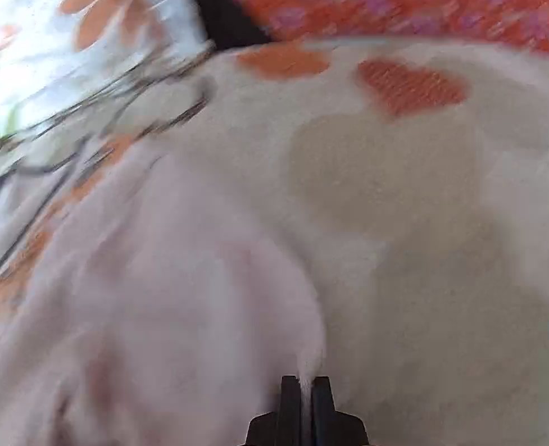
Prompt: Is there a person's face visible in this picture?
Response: No, there isn't.

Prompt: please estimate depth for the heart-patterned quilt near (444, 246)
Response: 15.1 cm

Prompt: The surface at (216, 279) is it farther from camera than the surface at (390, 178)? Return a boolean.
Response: false

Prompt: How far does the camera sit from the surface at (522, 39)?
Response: 28.1 cm

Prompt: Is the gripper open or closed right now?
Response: It looks nearly closed.

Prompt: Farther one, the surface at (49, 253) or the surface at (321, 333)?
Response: the surface at (49, 253)

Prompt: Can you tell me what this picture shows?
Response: A blurry close-up shows a dark gripper at a pale pink cloth lying on beige patterned fabric, with a red patterned fabric along the top.

